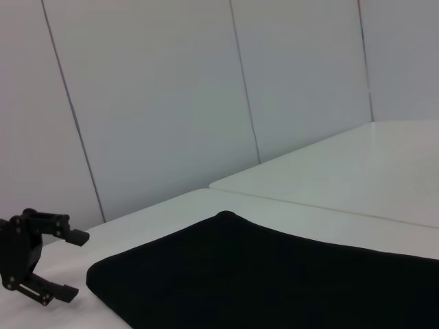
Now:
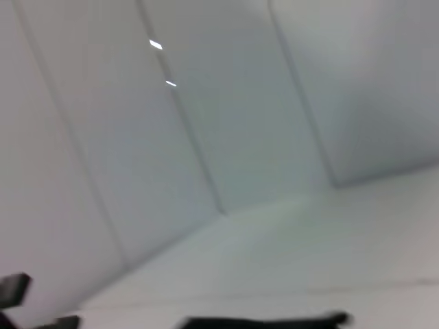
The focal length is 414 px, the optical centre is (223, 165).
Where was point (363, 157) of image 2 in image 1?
out of view
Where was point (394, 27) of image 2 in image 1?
out of view
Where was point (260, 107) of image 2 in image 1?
out of view
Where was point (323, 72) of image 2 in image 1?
out of view
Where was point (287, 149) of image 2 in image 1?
out of view
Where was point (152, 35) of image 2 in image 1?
out of view
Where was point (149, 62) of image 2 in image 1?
out of view
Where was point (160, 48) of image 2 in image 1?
out of view
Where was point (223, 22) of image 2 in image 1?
out of view
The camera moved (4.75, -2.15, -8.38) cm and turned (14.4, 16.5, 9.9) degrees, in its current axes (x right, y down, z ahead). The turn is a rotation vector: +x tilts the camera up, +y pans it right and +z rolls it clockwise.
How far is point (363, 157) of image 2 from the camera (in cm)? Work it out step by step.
Same point in image 1: out of view, so can't triangulate
Estimated depth: about 91.7 cm
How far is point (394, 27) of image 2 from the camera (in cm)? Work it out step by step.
Same point in image 1: out of view, so can't triangulate
Estimated depth: about 82.2 cm
